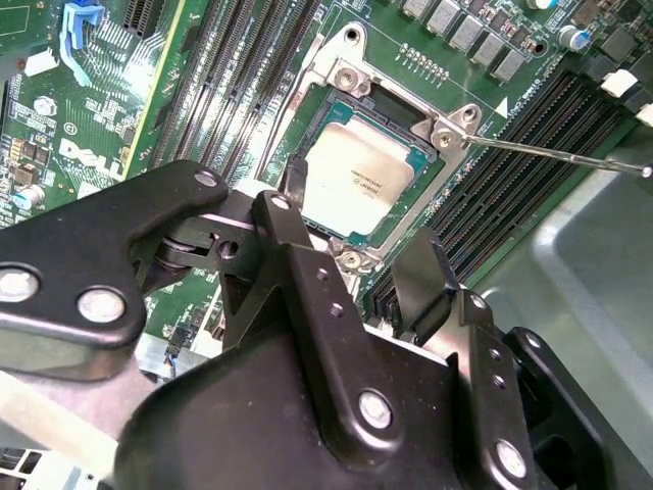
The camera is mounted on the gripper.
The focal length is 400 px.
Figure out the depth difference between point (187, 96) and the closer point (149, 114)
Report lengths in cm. 2.0 centimetres
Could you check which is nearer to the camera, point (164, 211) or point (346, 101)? point (164, 211)
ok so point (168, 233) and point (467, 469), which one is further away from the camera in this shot point (168, 233)
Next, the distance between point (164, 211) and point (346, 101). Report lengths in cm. 9.5 centimetres
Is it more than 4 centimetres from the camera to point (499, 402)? yes
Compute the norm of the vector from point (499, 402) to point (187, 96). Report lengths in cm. 14.5 centimetres
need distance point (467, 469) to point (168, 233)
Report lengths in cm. 7.8 centimetres
